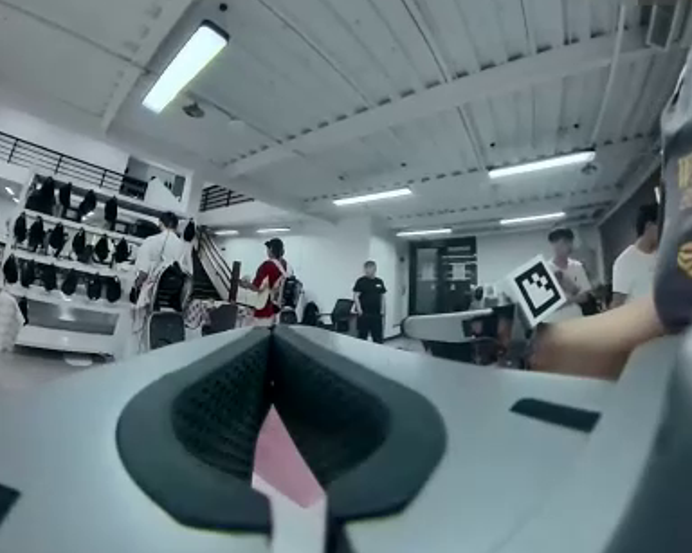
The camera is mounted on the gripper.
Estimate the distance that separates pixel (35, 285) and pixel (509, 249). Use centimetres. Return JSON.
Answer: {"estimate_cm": 687}
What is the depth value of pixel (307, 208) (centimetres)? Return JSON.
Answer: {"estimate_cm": 476}
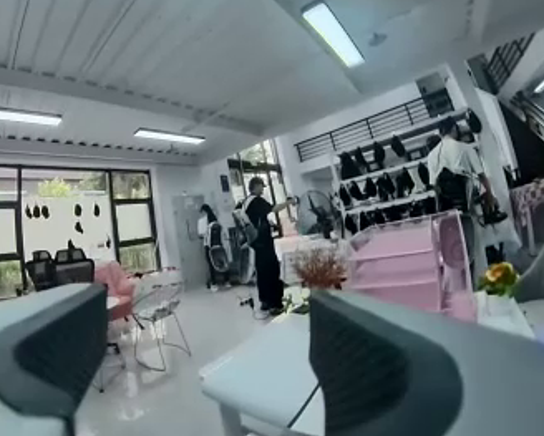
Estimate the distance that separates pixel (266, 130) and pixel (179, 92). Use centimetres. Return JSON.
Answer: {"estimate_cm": 219}
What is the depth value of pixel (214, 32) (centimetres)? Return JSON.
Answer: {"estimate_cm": 181}
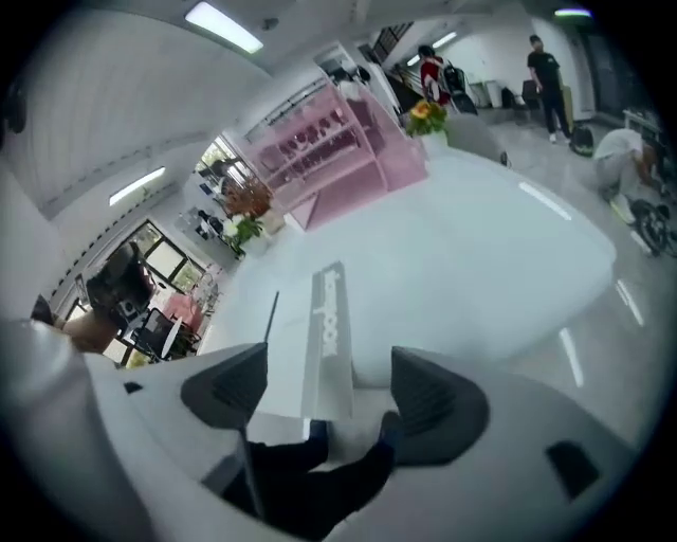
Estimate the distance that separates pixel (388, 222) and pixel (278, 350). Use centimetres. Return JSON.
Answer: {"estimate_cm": 27}
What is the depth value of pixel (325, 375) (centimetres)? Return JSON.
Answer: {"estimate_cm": 15}
